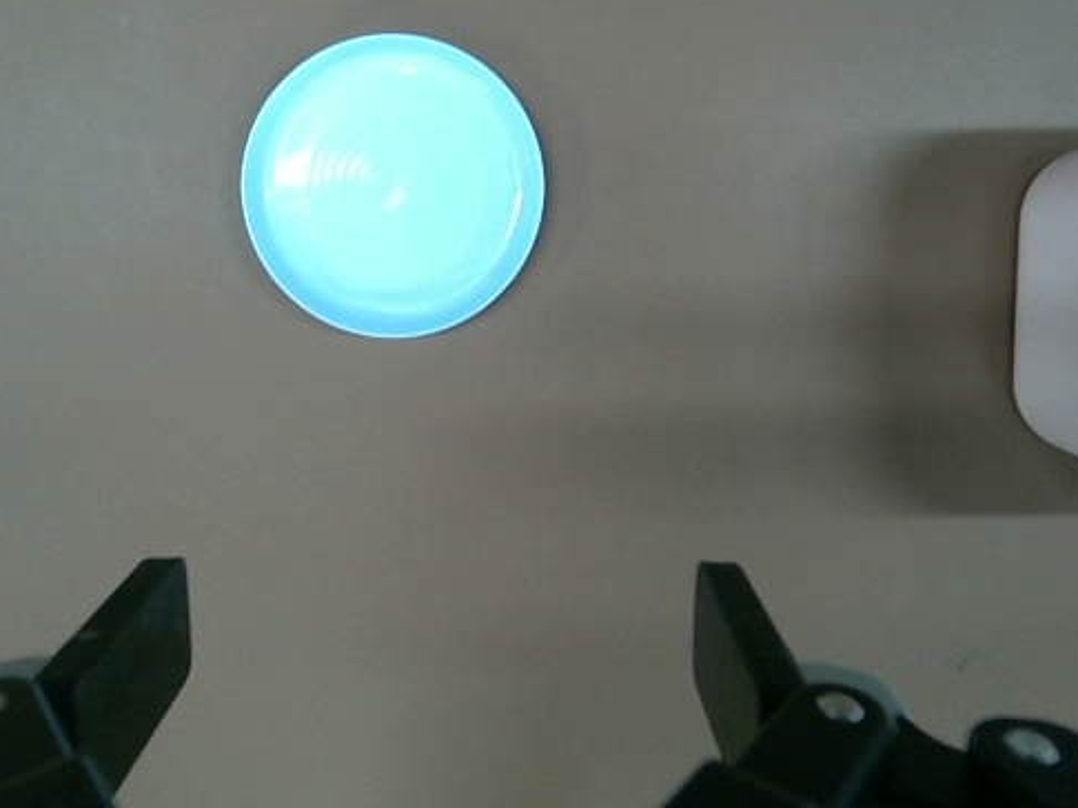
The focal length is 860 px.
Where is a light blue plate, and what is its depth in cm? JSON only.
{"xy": [391, 169], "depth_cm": 53.8}
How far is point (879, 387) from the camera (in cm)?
56.8
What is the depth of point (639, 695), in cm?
57.5
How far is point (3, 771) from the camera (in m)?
0.089
